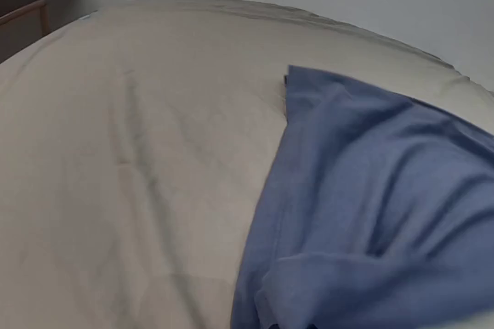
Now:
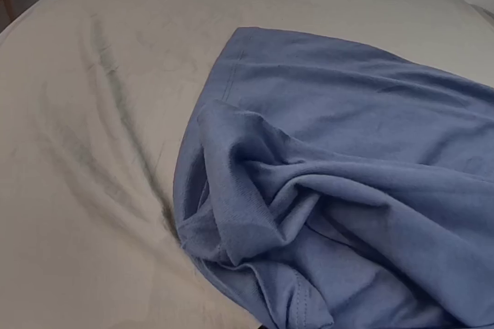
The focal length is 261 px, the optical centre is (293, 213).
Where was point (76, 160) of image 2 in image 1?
[121, 322]
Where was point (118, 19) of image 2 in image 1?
[160, 90]
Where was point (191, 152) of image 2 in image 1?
out of view
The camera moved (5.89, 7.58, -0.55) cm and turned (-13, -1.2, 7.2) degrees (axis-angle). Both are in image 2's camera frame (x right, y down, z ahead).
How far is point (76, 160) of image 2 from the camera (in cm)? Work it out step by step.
In image 1: (121, 322)
Lens distortion: too large to triangulate
Depth by eye: about 12.9 cm
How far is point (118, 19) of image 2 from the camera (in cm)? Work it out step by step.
In image 1: (160, 90)
Lens distortion: too large to triangulate
Depth by eye: about 22.5 cm
